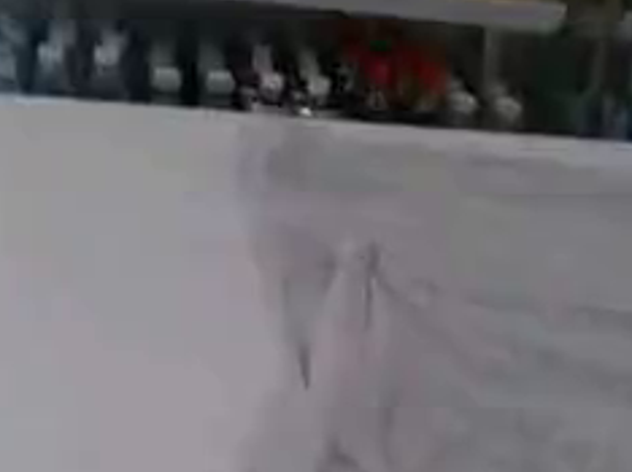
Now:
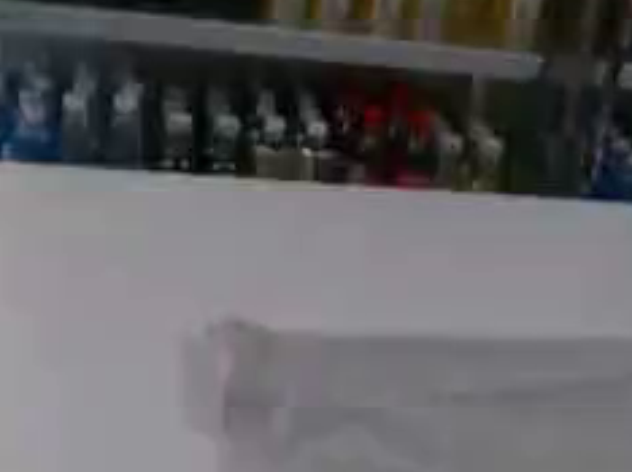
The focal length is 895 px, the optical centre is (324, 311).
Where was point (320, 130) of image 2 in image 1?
[321, 88]
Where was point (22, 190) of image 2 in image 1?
out of view
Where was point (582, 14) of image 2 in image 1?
out of view
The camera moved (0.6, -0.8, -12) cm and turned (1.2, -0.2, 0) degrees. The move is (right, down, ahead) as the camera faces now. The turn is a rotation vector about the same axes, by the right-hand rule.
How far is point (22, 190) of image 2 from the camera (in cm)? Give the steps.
Same point in image 1: out of view, so can't triangulate
Depth ≈ 56.1 cm
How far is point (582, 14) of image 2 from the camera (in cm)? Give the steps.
Same point in image 1: out of view, so can't triangulate
Depth ≈ 129.6 cm
